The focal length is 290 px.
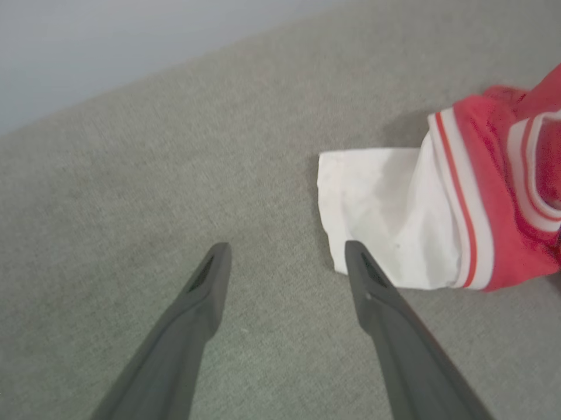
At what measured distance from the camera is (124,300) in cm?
18.0

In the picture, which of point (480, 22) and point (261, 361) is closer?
point (261, 361)

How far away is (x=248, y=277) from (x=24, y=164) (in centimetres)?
17.8

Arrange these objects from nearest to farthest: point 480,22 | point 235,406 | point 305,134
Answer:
point 235,406 < point 305,134 < point 480,22

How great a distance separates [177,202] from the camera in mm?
203

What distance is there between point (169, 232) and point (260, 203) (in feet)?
0.21

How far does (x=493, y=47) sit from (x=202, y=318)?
40.2cm

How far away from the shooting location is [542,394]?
200mm

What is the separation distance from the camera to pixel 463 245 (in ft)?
0.56

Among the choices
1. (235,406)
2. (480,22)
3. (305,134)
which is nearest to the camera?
(235,406)

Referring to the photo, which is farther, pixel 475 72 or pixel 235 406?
pixel 475 72

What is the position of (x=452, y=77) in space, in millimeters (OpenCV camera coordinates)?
(172, -134, 274)

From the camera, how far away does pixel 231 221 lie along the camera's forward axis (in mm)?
201

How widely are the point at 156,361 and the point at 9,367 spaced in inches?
6.82

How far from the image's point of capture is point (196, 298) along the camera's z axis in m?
0.08

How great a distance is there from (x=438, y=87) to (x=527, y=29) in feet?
0.64

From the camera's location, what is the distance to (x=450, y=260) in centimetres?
17.3

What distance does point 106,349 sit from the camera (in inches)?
6.72

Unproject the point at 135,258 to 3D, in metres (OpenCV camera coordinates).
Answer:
(-0.093, 0.031, 0.188)

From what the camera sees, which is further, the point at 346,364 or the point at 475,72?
the point at 475,72

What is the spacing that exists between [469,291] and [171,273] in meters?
0.21

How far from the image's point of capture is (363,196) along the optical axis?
0.20 meters

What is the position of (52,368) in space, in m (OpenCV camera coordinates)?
(-0.130, 0.091, 0.165)
